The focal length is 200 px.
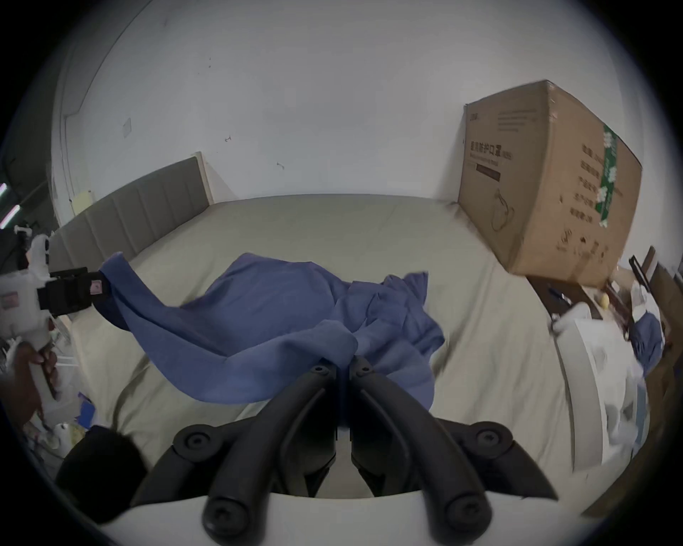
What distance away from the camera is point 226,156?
93.9 cm

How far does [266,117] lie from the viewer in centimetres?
78.6

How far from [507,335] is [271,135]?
119.1 cm

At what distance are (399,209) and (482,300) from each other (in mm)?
513

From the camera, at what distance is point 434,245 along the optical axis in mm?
516

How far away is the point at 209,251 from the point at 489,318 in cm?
72.1

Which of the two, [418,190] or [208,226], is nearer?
[208,226]

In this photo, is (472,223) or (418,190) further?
(418,190)

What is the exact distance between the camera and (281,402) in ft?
0.21

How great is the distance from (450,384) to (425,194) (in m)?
0.91

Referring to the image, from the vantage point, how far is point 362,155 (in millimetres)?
850

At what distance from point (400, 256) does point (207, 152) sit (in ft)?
4.21

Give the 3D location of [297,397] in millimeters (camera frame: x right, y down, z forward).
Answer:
(-17, 47, 66)

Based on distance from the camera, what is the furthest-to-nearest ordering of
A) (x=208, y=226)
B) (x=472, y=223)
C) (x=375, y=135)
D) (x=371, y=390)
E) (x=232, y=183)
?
(x=232, y=183)
(x=375, y=135)
(x=208, y=226)
(x=472, y=223)
(x=371, y=390)

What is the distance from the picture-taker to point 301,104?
0.73m

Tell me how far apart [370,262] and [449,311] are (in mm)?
202

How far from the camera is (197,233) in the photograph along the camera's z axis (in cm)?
66.1

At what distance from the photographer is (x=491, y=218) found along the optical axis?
485mm

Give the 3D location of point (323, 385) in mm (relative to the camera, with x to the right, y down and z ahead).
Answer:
(-7, 47, 77)

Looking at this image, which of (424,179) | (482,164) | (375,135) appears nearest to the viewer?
(482,164)

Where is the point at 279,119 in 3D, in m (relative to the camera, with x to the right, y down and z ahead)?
(-0.306, -0.766, 0.788)

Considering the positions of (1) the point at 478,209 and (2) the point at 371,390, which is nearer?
(2) the point at 371,390

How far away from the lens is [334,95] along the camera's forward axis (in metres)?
0.69
